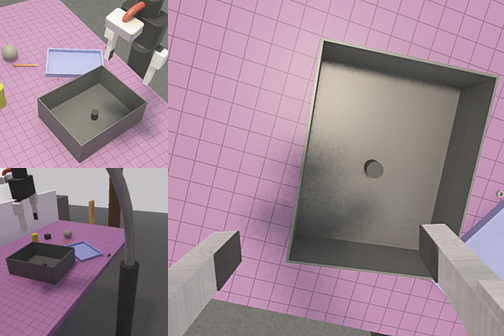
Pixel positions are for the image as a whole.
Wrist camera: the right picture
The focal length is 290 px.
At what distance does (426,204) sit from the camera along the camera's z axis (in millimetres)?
417

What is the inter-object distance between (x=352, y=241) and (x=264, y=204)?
13.6cm

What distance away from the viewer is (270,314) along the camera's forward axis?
138.7 centimetres

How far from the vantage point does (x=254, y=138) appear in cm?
39.3

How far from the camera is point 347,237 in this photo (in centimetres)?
41.8

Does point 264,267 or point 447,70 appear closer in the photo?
point 447,70

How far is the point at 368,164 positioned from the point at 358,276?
0.176m

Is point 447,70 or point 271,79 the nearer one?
point 447,70

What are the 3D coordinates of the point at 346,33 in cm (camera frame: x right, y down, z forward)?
(1.5, -17.7, 37.9)

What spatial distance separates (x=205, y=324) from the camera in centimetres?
137.6

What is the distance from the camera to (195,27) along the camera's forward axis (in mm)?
368

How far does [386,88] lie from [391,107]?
26 mm

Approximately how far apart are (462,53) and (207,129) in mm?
360

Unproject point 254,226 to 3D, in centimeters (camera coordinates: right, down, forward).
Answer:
(-11.3, 8.2, 41.1)

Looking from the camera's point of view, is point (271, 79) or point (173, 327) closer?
point (173, 327)

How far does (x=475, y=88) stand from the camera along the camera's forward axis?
0.358 m

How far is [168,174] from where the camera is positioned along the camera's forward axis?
0.394 metres

